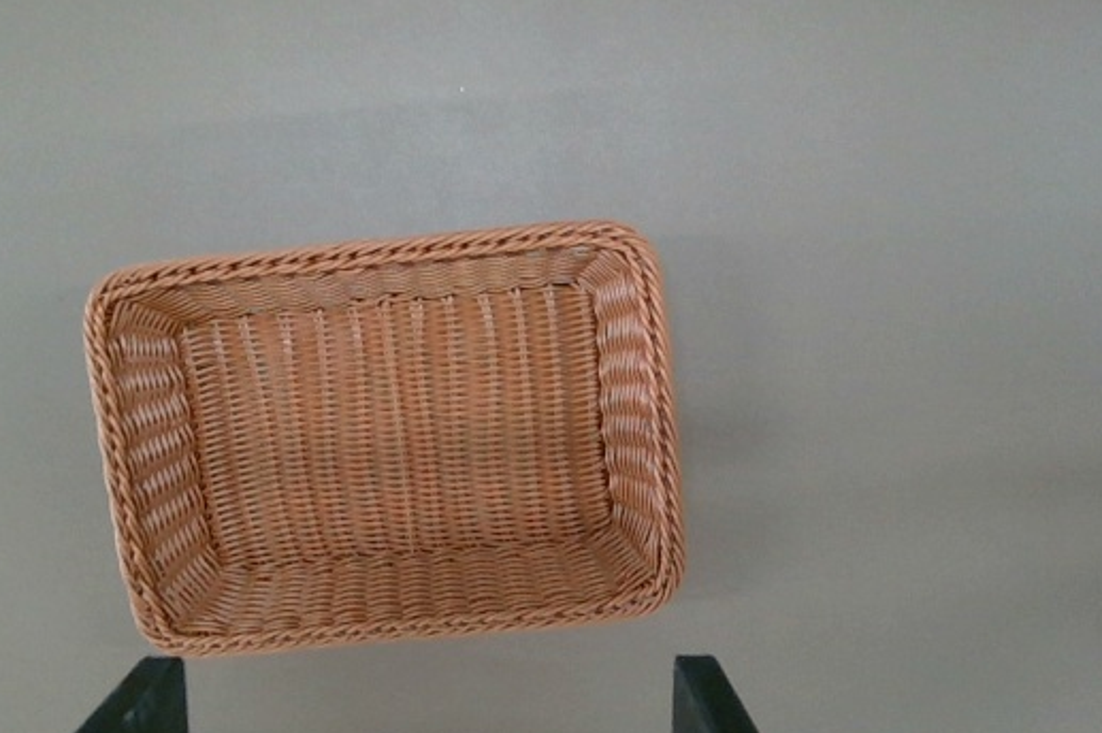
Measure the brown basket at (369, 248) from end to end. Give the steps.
Physical span: about 34.3 cm
Edge pixels: (105, 468), (674, 412)
Span in pixels = sqrt((674 - 105)^2 + (468 - 412)^2) = 572 px
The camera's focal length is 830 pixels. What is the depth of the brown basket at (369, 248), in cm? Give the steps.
Depth = focal length * physical span / span in pixels = 830 * 34.3 / 572 = 49.8 cm
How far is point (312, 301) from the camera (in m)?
0.53
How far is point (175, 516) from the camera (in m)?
0.54
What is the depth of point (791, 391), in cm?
55.6
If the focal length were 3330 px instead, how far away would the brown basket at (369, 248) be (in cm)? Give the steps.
Depth = focal length * physical span / span in pixels = 3330 * 34.3 / 572 = 199.7 cm
